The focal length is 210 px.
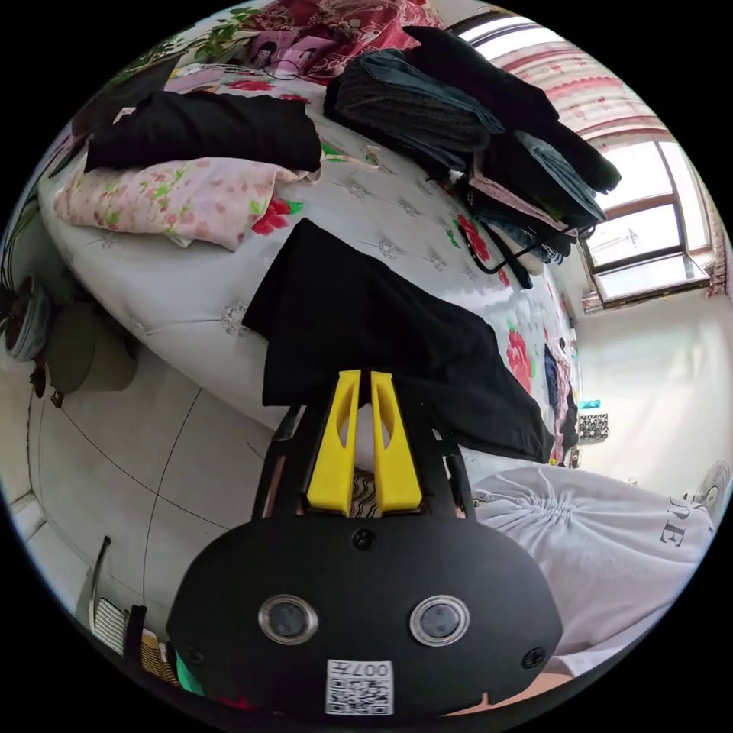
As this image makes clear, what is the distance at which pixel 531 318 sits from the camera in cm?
74.0

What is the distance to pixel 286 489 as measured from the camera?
0.062 m

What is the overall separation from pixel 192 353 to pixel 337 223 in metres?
0.264

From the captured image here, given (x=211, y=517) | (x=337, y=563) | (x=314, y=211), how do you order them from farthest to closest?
(x=211, y=517), (x=314, y=211), (x=337, y=563)

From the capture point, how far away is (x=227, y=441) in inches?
34.91

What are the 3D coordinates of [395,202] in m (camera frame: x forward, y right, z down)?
(0.357, 0.052, -0.346)

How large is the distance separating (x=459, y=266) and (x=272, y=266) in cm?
42.2

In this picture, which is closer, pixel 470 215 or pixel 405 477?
pixel 405 477

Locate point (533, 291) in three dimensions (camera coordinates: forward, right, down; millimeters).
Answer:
(860, 832, -413)

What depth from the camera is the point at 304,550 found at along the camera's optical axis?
0.042 meters

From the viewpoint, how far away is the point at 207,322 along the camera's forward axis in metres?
0.174

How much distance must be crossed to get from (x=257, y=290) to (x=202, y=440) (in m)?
1.019

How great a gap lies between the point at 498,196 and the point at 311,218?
22.64 inches

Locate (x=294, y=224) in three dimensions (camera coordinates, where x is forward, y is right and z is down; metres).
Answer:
(0.238, -0.100, -0.197)

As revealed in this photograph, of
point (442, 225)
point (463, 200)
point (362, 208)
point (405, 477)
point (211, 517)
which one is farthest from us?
point (211, 517)

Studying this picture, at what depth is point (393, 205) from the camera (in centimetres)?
35.3

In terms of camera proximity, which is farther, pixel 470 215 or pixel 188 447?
pixel 188 447

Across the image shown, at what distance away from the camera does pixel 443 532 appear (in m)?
0.047

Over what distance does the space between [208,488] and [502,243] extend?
167.5 centimetres

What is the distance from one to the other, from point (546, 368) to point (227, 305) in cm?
109.8

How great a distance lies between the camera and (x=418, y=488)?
64mm

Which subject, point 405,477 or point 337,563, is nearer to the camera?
point 337,563

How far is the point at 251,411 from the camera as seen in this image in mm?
222
